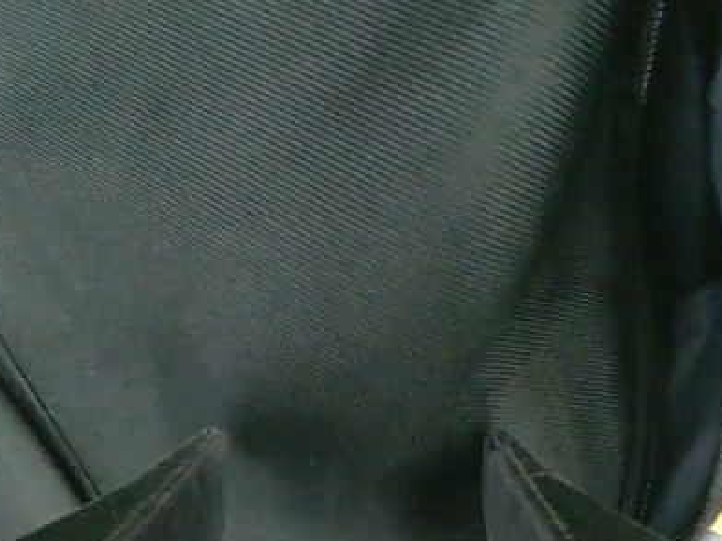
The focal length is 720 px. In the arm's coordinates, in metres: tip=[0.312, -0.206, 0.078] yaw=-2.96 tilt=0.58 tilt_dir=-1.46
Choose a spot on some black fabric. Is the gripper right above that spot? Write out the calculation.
Black fabric: pixel (255, 186)
Going straight down, the gripper lands at: (357, 441)
Error right in the picture ≈ -0.019 m
Error up in the picture ≈ 0.053 m
Picture right, in the arm's axes = (cos(yaw), sin(yaw)) = (cos(-2.96), sin(-2.96)) = (-0.984, -0.181)
Picture up, in the arm's axes = (-sin(yaw), cos(yaw)) = (0.181, -0.984)
Move = error right · picture right + error up · picture up = -0.019 · (-0.984, -0.181) + 0.053 · (0.181, -0.984) = (0.028, -0.049) m
New position = tip + move = (0.312, -0.206) + (0.028, -0.049) = (0.340, -0.255) m
Length of the move = √(0.028² + (-0.049)²) = 0.056 m
Lined up (within 0.02 m)? 0.056 ≥ 0.02, so no
